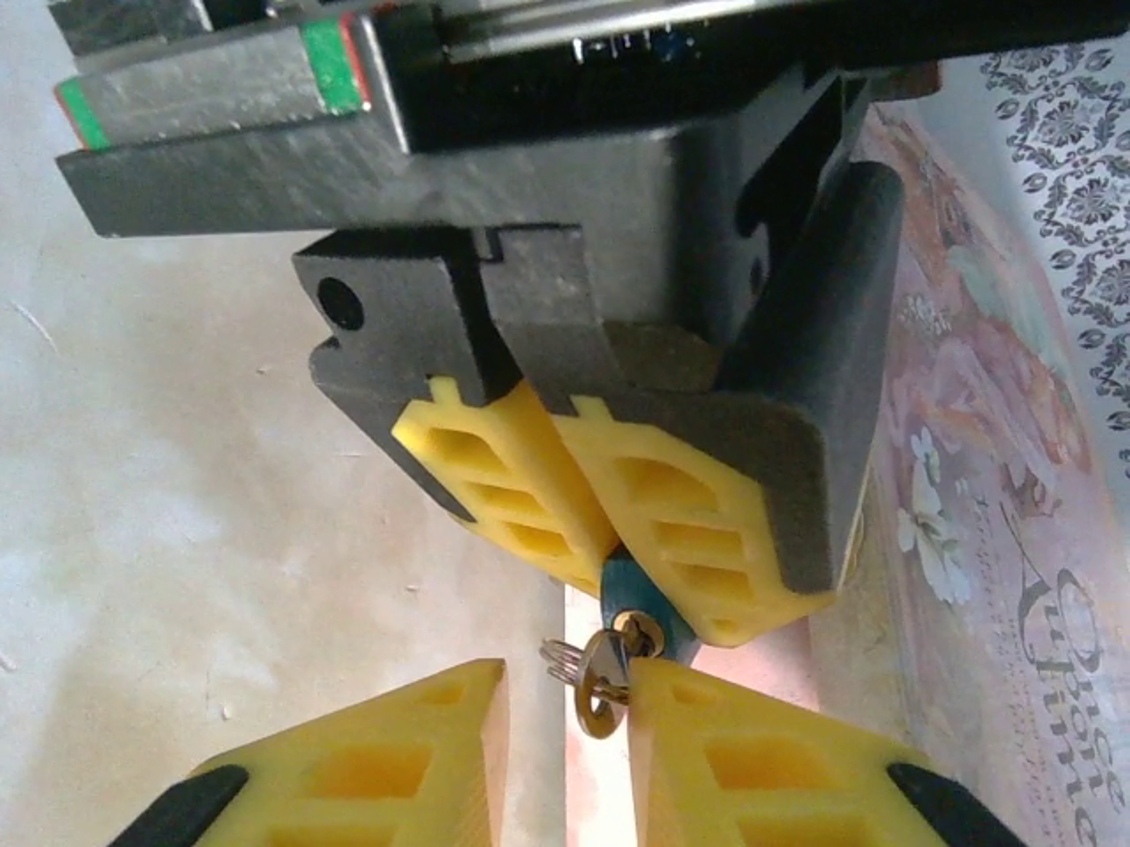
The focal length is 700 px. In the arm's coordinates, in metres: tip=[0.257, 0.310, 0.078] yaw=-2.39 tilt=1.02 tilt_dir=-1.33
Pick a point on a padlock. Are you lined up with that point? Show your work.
Padlock: at (629, 618)
Spot straight below the gripper: (569, 693)
Gap right in the picture ~ 0.005 m
Gap up in the picture ~ 0.010 m
Picture right, in the arm's axes = (cos(yaw), sin(yaw)) = (cos(-2.39), sin(-2.39)) = (-0.731, -0.683)
Picture up, in the arm's axes = (-sin(yaw), cos(yaw)) = (0.683, -0.731)
Move = gap right * picture right + gap up * picture up = 0.005 * (-0.731, -0.683) + 0.010 * (0.683, -0.731) = (0.003, -0.011) m
New position = tip + move = (0.257, 0.310) + (0.003, -0.011) = (0.260, 0.299) m
Distance to move = sqrt(0.003**2 + (-0.011)**2) = 0.011 m
Lined up (within 0.02 m)? 0.011 < 0.02, so yes
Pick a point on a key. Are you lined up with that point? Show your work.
Key: at (601, 682)
Spot straight below the gripper: (569, 693)
Gap right in the picture ~ 0.003 m
Gap up in the picture ~ 0.002 m
Picture right, in the arm's axes = (cos(yaw), sin(yaw)) = (cos(-2.39), sin(-2.39)) = (-0.731, -0.683)
Picture up, in the arm's axes = (-sin(yaw), cos(yaw)) = (0.683, -0.731)
Move = gap right * picture right + gap up * picture up = 0.003 * (-0.731, -0.683) + 0.002 * (0.683, -0.731) = (-0.001, -0.004) m
New position = tip + move = (0.257, 0.310) + (-0.001, -0.004) = (0.256, 0.306) m
Distance to move = sqrt((-0.001)**2 + (-0.004)**2) = 0.004 m
Lined up (within 0.02 m)? 0.004 < 0.02, so yes
